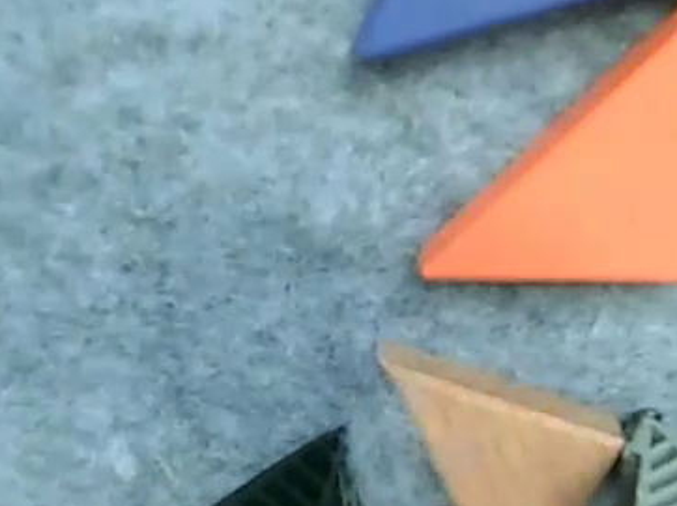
Pixel (122, 348) and the brown triangle @ (507, 458): distance (millimetres)? Reply in plain English.

Close to 52 mm.

What's the depth to the brown triangle @ (507, 458) (millimetres)? Reply in plain English.

106 mm.

Can you measure pixel (57, 234) to pixel (201, 407) (millimetres)? Reply in plain English.

Approximately 29 mm.

what depth is pixel (201, 407) at
I need it in millimetres. Reply in plain English.

115 mm from the camera.

